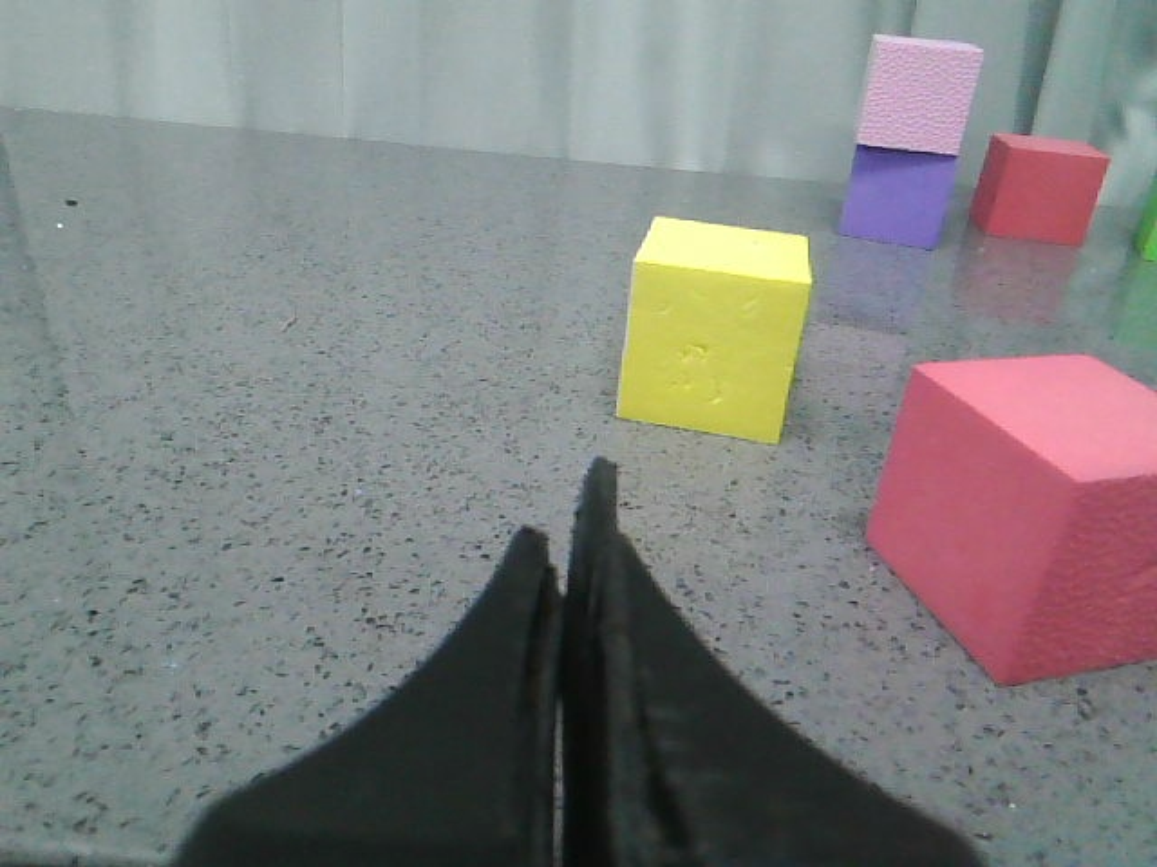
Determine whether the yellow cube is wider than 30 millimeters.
yes
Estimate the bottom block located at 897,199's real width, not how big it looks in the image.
61 millimeters
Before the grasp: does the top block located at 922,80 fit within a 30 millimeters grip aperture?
no
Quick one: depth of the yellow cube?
301 millimeters
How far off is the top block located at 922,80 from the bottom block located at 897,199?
72 millimeters
